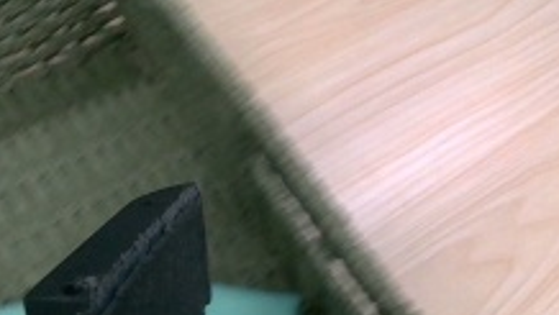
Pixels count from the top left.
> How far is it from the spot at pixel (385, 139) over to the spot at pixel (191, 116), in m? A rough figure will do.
Around 0.10 meters.
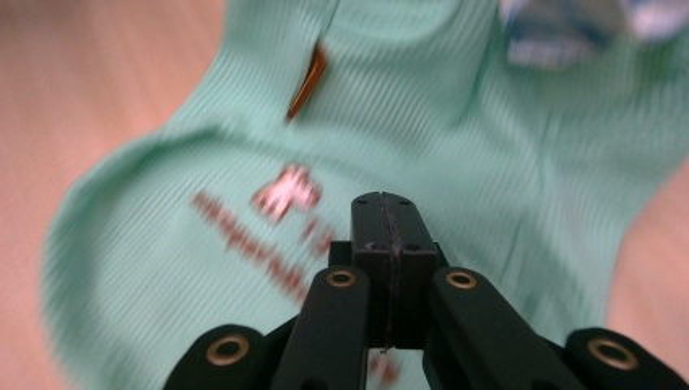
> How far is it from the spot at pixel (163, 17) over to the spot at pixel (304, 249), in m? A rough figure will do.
Around 0.15 meters.
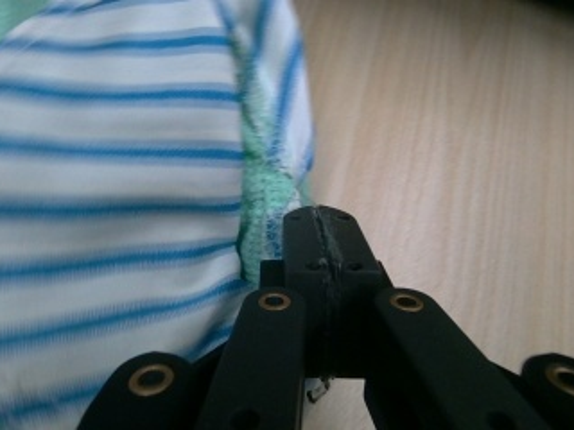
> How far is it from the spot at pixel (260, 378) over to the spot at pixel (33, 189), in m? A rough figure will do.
Around 0.08 meters.
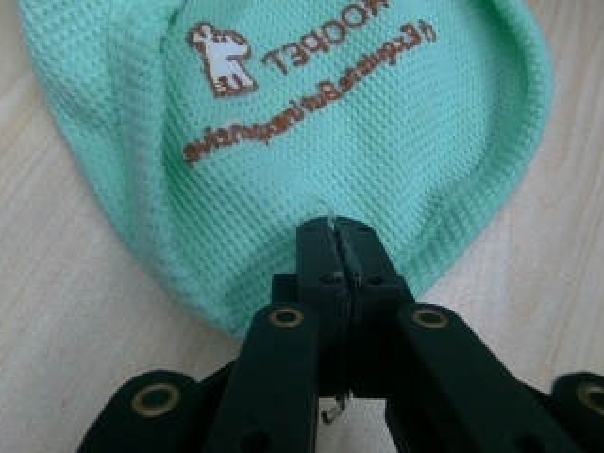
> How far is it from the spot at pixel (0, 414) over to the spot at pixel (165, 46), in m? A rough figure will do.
Around 0.10 meters.
